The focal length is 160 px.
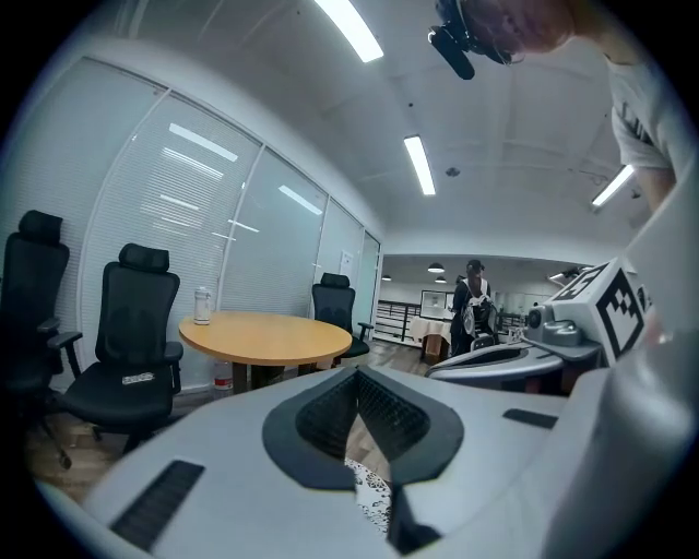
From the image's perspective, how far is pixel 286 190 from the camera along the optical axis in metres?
1.597

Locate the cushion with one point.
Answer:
(374, 497)

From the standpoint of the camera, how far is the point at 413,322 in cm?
254.8

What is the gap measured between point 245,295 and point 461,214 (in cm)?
400.7

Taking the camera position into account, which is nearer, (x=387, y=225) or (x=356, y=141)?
(x=356, y=141)

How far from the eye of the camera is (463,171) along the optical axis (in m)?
2.435

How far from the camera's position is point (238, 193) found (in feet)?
3.874

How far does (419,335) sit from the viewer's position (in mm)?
2332

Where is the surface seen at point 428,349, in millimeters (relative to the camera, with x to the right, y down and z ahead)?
(1391, 1233, 2701)

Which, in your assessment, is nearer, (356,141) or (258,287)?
(258,287)

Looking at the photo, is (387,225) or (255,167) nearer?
(255,167)

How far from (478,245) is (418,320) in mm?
2013

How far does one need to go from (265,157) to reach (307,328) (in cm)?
169.5

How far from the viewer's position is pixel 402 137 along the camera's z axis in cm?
206.1

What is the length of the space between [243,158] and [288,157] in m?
0.551

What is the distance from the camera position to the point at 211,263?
1.067 meters

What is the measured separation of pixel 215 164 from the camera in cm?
95.5

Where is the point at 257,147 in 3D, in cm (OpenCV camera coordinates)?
(-92.9, -132.3, 122.4)
